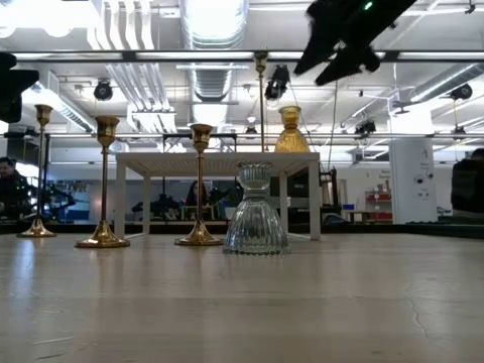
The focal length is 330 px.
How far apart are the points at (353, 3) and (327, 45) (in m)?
0.087
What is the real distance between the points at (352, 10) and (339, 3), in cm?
2.5
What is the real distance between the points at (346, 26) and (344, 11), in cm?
5.8
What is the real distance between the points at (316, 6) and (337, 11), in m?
0.067
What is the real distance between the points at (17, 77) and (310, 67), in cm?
41.5
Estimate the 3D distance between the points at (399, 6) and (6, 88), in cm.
53.5
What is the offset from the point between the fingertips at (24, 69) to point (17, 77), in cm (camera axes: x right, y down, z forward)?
-2.1, 0.1, 2.4
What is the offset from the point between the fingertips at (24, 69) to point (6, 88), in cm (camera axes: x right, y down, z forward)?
-3.7, 1.4, 2.8
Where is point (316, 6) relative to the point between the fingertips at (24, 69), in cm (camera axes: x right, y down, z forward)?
35.9, -11.8, 9.0
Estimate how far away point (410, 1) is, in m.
0.460
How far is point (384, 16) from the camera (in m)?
0.465
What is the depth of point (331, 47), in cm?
47.6
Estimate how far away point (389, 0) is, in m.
0.468
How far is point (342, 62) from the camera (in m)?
0.564
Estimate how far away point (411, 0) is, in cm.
45.9
